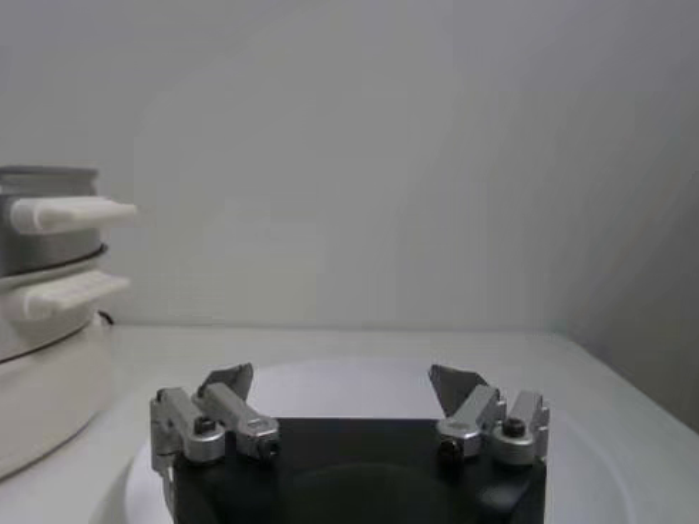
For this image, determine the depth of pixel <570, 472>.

12 inches.

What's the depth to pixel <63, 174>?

13 inches.

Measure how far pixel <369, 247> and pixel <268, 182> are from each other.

6 inches.

